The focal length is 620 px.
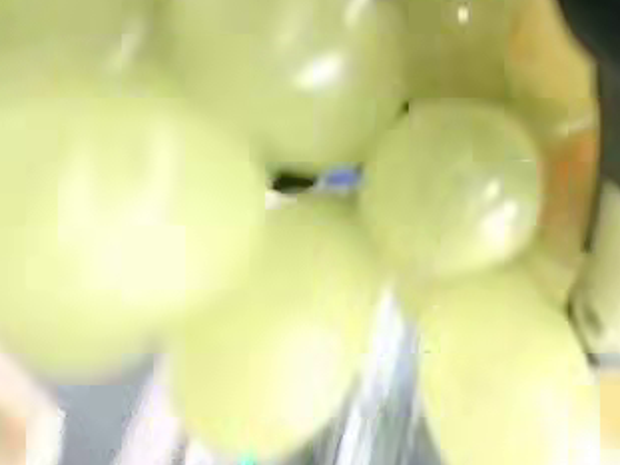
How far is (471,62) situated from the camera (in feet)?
0.346

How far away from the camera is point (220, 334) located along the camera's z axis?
0.104 metres

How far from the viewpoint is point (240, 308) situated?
10.4cm

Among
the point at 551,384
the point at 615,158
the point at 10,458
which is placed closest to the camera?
the point at 615,158

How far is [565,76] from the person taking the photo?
92 mm

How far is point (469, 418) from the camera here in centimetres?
9.6

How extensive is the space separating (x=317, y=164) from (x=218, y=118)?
0.017 meters

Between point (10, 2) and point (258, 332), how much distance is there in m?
0.071

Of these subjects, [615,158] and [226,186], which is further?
[226,186]

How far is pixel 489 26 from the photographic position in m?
0.103

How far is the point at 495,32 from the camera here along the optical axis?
0.103m

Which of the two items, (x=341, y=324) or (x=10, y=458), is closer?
(x=341, y=324)

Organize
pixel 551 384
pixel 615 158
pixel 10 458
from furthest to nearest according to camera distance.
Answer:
pixel 10 458, pixel 551 384, pixel 615 158

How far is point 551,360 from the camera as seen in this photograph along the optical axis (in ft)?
0.303

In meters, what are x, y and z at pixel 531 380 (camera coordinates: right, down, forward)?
(0.034, 0.023, 0.092)

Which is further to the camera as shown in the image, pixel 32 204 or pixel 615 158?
pixel 32 204

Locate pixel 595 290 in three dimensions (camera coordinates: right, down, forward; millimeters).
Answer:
(42, 9, 87)

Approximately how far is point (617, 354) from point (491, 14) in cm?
6.2

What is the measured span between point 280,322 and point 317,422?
18mm

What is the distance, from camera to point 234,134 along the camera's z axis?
0.099 metres

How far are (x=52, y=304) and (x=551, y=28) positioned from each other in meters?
0.080

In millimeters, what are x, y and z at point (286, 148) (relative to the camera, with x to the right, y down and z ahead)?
(-3, -13, 101)
